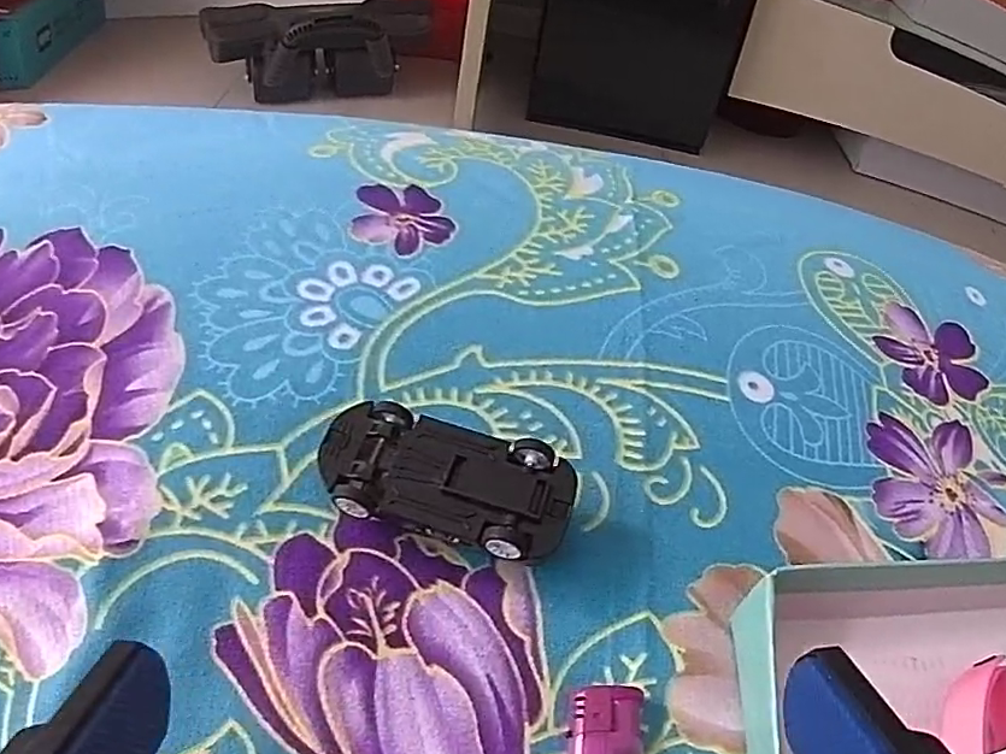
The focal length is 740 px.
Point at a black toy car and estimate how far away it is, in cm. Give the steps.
Position in the image: (446, 482)
Edges: (321, 448), (569, 512)
Apparent size = sqrt((569 - 321)**2 + (512 - 448)**2) = 256 px
True size ~ 7.4 cm
Distance = focal length * true size / apparent size = 740 * 7.4 / 256 = 21.4 cm
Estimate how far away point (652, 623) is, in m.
0.209
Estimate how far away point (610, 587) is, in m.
0.215
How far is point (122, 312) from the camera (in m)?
0.257
